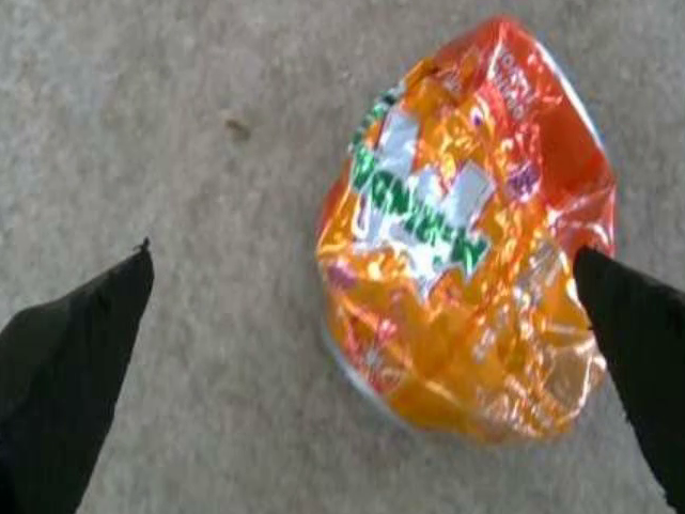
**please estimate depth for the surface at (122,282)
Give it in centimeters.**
10.8

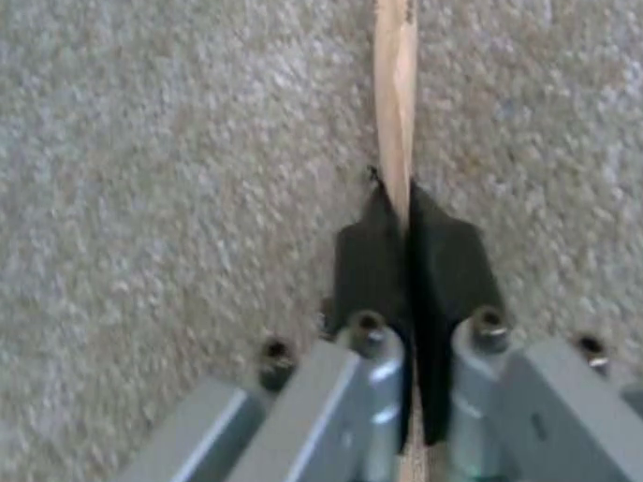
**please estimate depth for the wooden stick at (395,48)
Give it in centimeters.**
12.5

